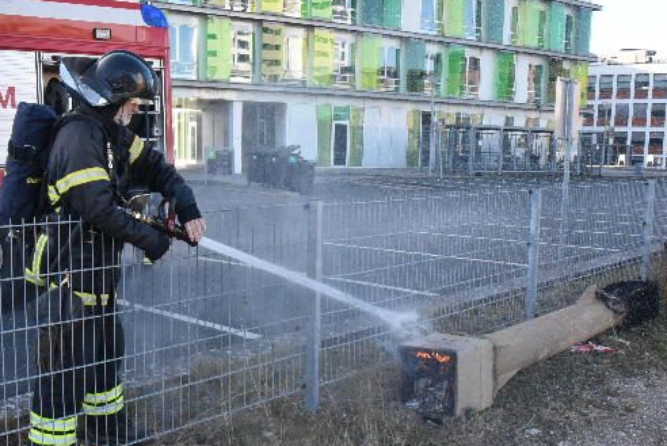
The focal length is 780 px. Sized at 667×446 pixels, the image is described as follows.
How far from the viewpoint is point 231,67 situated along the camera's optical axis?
34615 mm

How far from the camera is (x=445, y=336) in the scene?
476 cm

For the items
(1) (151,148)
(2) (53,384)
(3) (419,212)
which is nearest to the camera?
(2) (53,384)

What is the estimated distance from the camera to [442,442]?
4081mm

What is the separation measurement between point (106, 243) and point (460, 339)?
2.20m

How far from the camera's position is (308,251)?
14.5 feet

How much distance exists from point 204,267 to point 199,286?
99 mm

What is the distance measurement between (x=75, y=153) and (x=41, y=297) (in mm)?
716

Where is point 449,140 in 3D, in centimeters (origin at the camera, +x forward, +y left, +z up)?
(3588, -524, 375)

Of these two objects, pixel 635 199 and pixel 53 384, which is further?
pixel 635 199

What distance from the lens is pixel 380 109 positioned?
132 ft

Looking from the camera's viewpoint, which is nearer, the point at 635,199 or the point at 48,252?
the point at 48,252

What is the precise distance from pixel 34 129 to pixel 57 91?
162 inches

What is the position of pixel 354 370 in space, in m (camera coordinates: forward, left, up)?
(4.92, -0.13, -0.94)

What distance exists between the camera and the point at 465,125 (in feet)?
117

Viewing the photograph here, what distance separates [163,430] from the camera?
406cm

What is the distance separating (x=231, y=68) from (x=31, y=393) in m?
32.2

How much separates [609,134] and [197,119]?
2505 cm

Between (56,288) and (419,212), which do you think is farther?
(419,212)

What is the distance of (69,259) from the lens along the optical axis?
3.43 meters

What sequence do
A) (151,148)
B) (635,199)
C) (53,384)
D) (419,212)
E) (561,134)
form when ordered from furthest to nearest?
(561,134), (635,199), (419,212), (151,148), (53,384)

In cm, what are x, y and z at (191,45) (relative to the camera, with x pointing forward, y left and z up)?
(3352, 612, 765)

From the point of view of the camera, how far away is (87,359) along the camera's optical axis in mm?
3580
